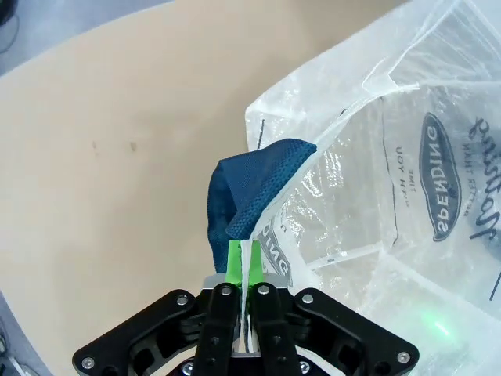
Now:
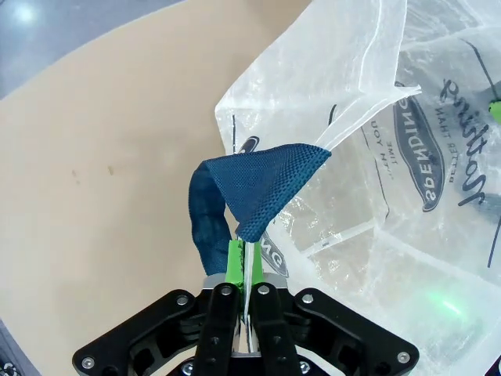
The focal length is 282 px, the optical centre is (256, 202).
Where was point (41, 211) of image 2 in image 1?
[53, 179]
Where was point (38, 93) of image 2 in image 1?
[64, 61]
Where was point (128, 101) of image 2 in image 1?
[156, 81]
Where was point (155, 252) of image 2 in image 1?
[163, 234]
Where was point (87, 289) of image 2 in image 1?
[90, 262]
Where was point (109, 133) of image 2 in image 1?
[132, 110]
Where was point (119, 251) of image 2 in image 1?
[127, 228]
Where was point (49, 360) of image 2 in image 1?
[41, 328]
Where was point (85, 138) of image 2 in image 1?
[107, 112]
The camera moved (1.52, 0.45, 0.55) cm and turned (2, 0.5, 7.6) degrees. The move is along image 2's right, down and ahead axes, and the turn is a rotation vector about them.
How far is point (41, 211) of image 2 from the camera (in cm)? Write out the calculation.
In image 1: (53, 179)
Lens distortion: too large to triangulate
Depth by eye ≈ 33.3 cm
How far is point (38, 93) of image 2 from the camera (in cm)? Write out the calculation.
In image 1: (64, 61)
Lens distortion: too large to triangulate
Depth by eye ≈ 31.2 cm
